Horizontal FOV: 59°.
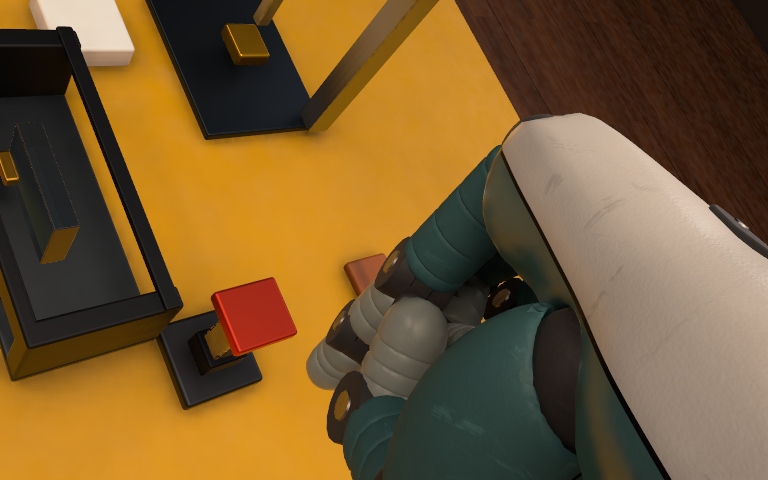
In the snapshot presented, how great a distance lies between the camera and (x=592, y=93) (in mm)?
2969

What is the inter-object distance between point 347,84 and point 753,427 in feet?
2.331

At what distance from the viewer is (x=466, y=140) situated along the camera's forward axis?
1008mm

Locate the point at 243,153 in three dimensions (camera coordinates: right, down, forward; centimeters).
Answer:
(-16.0, -9.8, 76.6)

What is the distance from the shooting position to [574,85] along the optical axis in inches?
114.60

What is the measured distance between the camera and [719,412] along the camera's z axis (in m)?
0.073

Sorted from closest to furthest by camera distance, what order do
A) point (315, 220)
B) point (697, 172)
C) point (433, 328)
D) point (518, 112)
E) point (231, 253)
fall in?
point (433, 328), point (231, 253), point (315, 220), point (518, 112), point (697, 172)

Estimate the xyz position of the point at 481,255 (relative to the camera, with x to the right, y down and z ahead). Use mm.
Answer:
(22, 4, 154)

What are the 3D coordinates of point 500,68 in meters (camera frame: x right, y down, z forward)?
(0.456, -0.671, 2.640)

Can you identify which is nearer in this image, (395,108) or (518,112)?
(395,108)

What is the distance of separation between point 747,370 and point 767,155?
4.307 metres

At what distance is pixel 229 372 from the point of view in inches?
24.59

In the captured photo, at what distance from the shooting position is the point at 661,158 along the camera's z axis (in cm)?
305.7

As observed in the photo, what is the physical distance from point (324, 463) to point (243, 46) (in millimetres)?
466

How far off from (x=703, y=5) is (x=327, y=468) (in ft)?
15.056

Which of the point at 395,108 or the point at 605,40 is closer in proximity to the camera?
the point at 395,108

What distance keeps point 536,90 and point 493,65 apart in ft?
0.736

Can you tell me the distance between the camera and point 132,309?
52.7 cm

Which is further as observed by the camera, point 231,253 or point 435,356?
point 231,253

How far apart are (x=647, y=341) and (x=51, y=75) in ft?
2.175

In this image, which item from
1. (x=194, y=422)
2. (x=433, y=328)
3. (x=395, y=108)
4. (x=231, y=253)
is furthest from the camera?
(x=395, y=108)

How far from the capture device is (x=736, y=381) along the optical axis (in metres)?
0.073

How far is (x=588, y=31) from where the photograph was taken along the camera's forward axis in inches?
127.06
